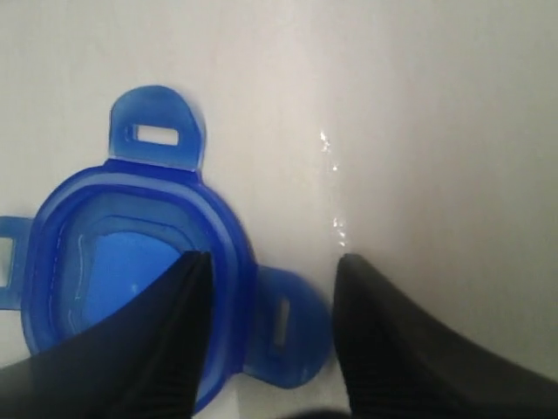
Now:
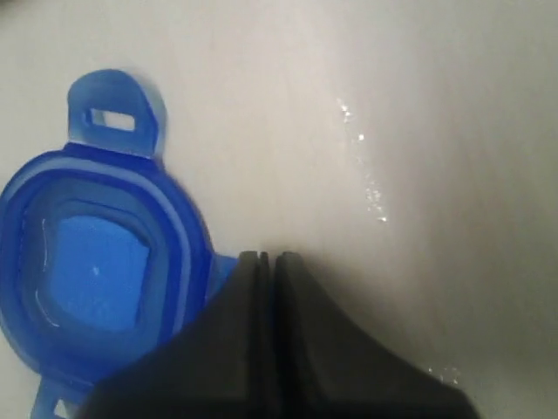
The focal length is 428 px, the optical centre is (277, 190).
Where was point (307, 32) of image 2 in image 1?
[325, 82]
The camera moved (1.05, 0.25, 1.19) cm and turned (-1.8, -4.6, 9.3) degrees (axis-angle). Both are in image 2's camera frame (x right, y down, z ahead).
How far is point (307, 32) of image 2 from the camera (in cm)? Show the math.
Same point in image 1: (325, 82)
Lens distortion: small
Without the rotation = (325, 82) rotated by (1.8, 4.6, -9.3) degrees = (341, 57)
Shift in x = 341 - 307 = 34 px
Pixels from centre = 341 - 277 = 64 px
Depth = (focal length × move right - pixels from centre × move ahead) / shift = (428 × 1.05 - 64 × 1.19) / 34 = (449.4 - 76.16) / 34 = 373.24 / 34 = 11.0 cm
